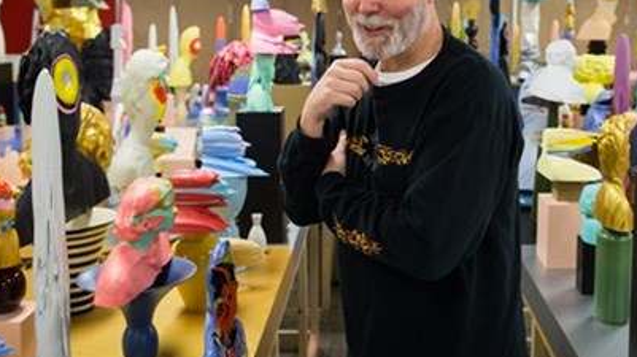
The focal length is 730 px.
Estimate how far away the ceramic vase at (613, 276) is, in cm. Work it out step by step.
Edges: (614, 231), (610, 325)
Actual size ~ 25.3 cm
Apparent size = sqrt((614 - 610)**2 + (325 - 231)**2) = 94 px
Depth = focal length * actual size / apparent size = 730 * 25.3 / 94 = 196.5 cm
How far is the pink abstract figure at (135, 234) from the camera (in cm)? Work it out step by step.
Edges: (156, 176), (119, 308)
Actual size ~ 27.0 cm
Apparent size = sqrt((156 - 119)**2 + (308 - 176)**2) = 137 px
Depth = focal length * actual size / apparent size = 730 * 27.0 / 137 = 143.9 cm
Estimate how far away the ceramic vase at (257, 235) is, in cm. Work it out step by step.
Edges: (258, 213), (264, 252)
Actual size ~ 12.6 cm
Apparent size = sqrt((264 - 258)**2 + (252 - 213)**2) = 39 px
Depth = focal length * actual size / apparent size = 730 * 12.6 / 39 = 235.8 cm
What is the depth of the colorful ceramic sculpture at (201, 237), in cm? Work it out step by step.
Edges: (197, 168), (202, 310)
Actual size ~ 35.2 cm
Apparent size = sqrt((202 - 197)**2 + (310 - 168)**2) = 142 px
Depth = focal length * actual size / apparent size = 730 * 35.2 / 142 = 181.0 cm
